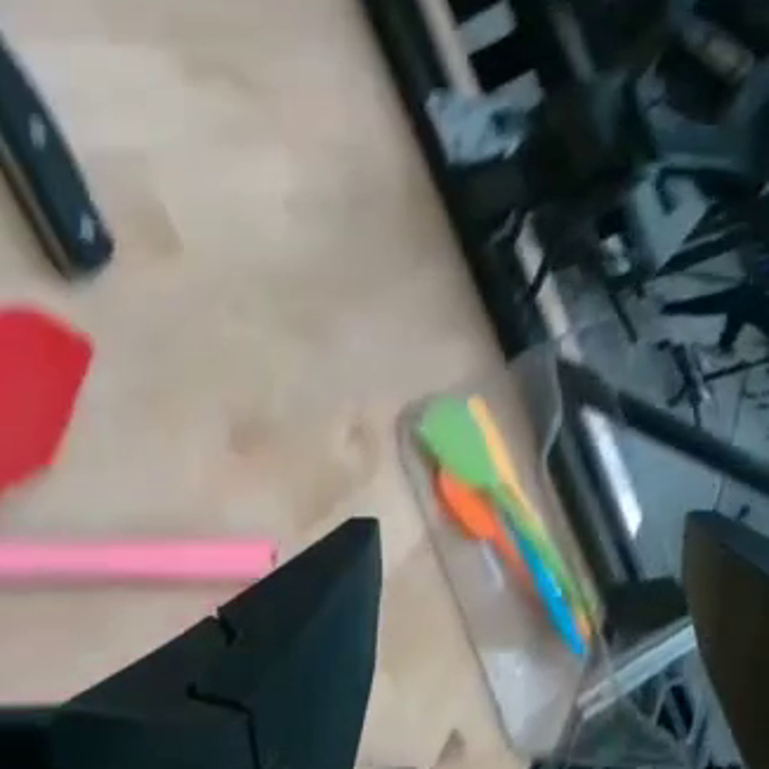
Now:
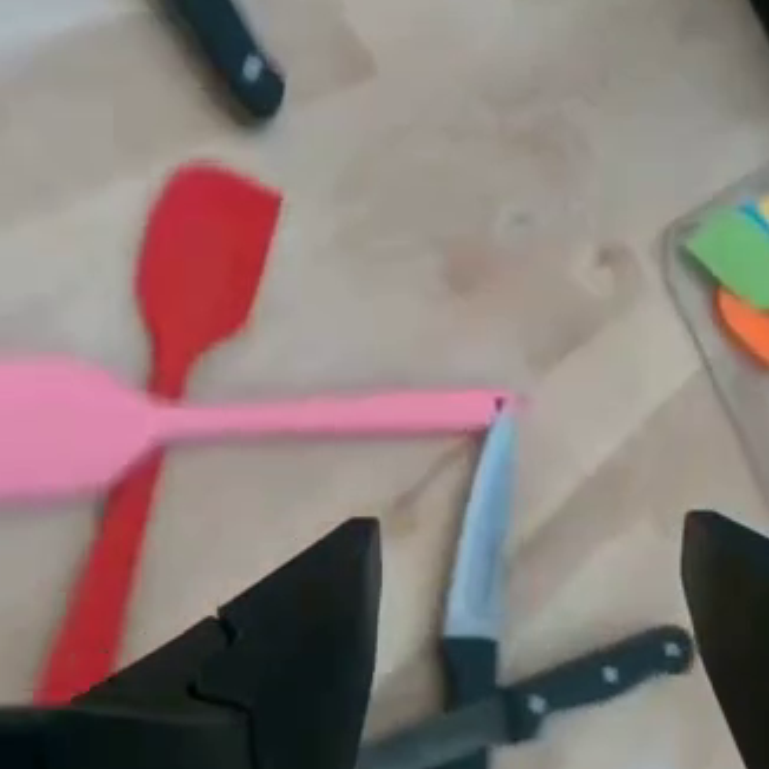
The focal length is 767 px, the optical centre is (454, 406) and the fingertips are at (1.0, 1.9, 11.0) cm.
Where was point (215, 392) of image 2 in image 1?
[12, 533]
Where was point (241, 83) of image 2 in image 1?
[76, 239]
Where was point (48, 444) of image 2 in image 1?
out of view
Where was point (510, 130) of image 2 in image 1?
[284, 318]
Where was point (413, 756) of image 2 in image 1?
out of view
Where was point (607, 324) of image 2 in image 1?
[356, 491]
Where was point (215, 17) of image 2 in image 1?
[57, 177]
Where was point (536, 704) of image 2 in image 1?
out of view
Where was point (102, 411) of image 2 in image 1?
out of view
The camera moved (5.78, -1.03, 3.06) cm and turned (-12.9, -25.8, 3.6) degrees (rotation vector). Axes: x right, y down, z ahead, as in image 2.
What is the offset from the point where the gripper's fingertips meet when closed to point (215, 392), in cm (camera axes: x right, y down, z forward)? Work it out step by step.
In image 1: (12, 533)
Lens distortion: small
Corrected for the turn = (12, 533) rotated by (12.9, 25.8, -3.6) degrees = (404, 365)
Shift in x = 404 - 215 = 189 px
Pixels from centre = 404 - 454 = -50 px
Depth = (focal length * move right - pixels from centre * move ahead) / shift = (767 * 5.78 - (-50) * 3.06) / 189 = (4433.26 - (-153)) / 189 = 4586.26 / 189 = 24.3 cm
Right of the camera = (x - centre x) * depth / focal length = (215 - 454) * 24.3 / 767 = -7.6 cm
Down from the camera = (y - centre y) * depth / focal length = (392 - 406) * 24.3 / 767 = -0.4 cm
From the fingertips = (right, down, depth) - fingertips = (-7.6, -0.4, 24.3) - (1.0, 1.9, 11.0) = (-8.6, -2.3, 13.3) cm
Between the fingers? no
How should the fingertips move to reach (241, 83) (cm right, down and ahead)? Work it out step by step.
In image 1: (76, 239)
Lens distortion: small
Corrected for the turn = (76, 239) rotated by (12.9, 25.8, -3.6) degrees = (423, 87)
Shift in x = 423 - 241 = 182 px
Pixels from centre = 423 - 454 = -31 px
Depth = (focal length * move right - pixels from centre * move ahead) / shift = (767 * 5.78 - (-31) * 3.06) / 182 = (4433.26 - (-94.86)) / 182 = 4528.12 / 182 = 24.9 cm
Right of the camera = (x - centre x) * depth / focal length = (241 - 454) * 24.9 / 767 = -6.9 cm
Down from the camera = (y - centre y) * depth / focal length = (83 - 406) * 24.9 / 767 = -10.5 cm
From the fingertips = (right, down, depth) - fingertips = (-6.9, -10.5, 24.9) - (1.0, 1.9, 11.0) = (-7.9, -12.4, 13.9) cm
Between the fingers? no
